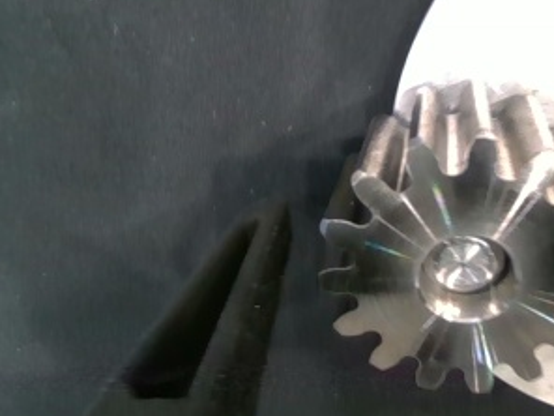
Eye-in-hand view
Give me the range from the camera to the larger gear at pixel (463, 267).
10.2 centimetres.
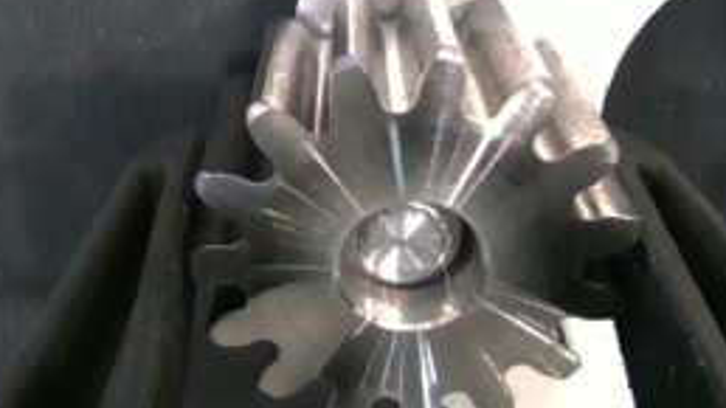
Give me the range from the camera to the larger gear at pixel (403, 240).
10.7 centimetres.
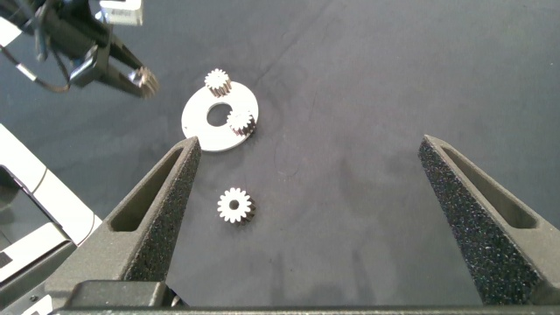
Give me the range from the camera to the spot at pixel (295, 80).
51.0 centimetres.
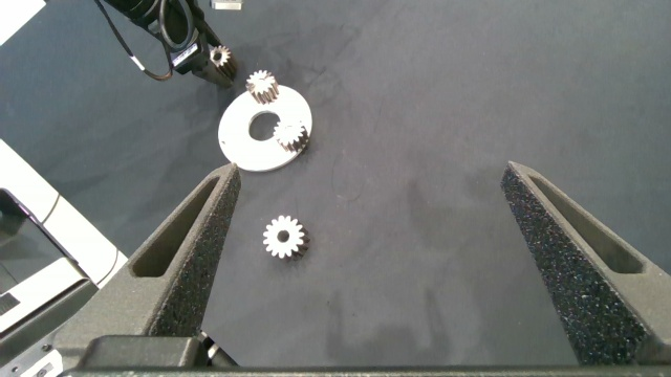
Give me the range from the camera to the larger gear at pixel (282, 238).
41.5 centimetres.
